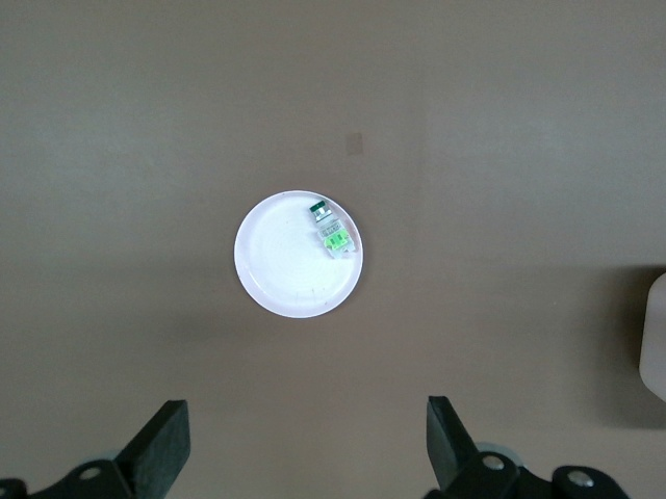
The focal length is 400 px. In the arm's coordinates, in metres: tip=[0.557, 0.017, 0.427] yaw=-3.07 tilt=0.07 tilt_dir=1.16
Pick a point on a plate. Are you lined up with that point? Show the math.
Plate: pixel (287, 270)
Spot straight below the gripper: (338, 253)
Gap right in the picture ≈ -0.076 m
Gap up in the picture ≈ -0.027 m
Picture right, in the arm's axes = (cos(yaw), sin(yaw)) = (cos(-3.07), sin(-3.07)) = (-0.997, -0.072)
Picture up, in the arm's axes = (-sin(yaw), cos(yaw)) = (0.072, -0.997)
Move = gap right × picture right + gap up × picture up = -0.076 × (-0.997, -0.072) + (-0.027) × (0.072, -0.997) = (0.074, 0.032) m
Goal = tip + move = (0.557, 0.017) + (0.074, 0.032) = (0.631, 0.049) m
Length of the move = √(0.074² + 0.032²) = 0.081 m
Lined up (within 0.02 m)? 0.081 ≥ 0.02, so no
